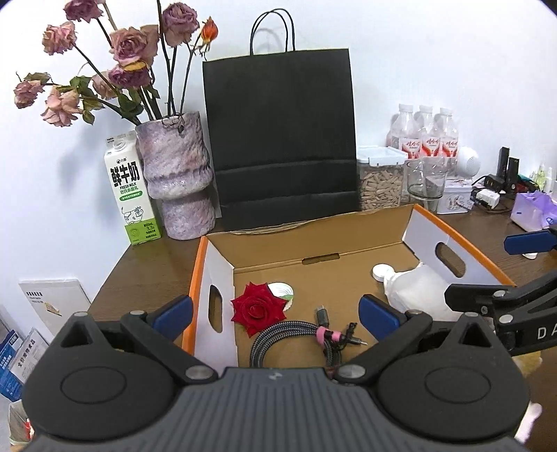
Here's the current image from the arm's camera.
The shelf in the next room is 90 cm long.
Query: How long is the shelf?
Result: The shelf is 90 cm long.
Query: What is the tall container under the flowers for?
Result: Holding flowers
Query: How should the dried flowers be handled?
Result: Hold them gently by the stems, since the dry petals can break off easily.
Query: The cardboard box at [376, 223] farther than the white lid at [284, 290] by? A rough figure will do.
Result: about 6 centimeters
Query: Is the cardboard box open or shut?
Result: The cardboard box is open.
